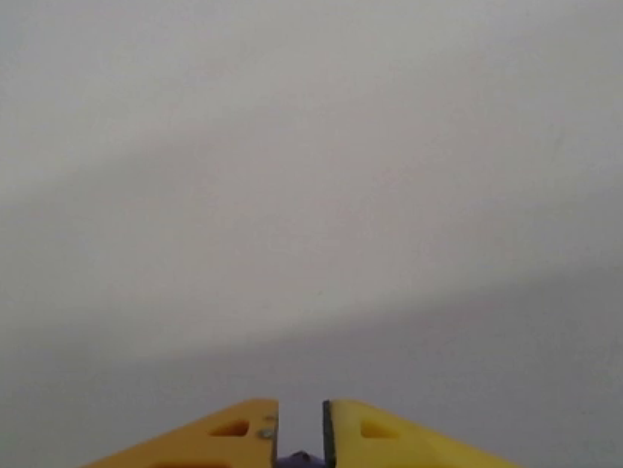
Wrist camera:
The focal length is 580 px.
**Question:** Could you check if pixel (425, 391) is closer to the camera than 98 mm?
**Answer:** no

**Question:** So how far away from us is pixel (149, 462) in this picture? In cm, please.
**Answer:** 7 cm

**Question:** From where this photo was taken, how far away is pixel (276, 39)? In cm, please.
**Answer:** 30 cm

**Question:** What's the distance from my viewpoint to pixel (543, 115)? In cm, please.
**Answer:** 21 cm

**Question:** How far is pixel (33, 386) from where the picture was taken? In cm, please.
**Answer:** 30 cm

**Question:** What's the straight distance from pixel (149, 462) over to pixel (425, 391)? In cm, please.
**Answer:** 13 cm

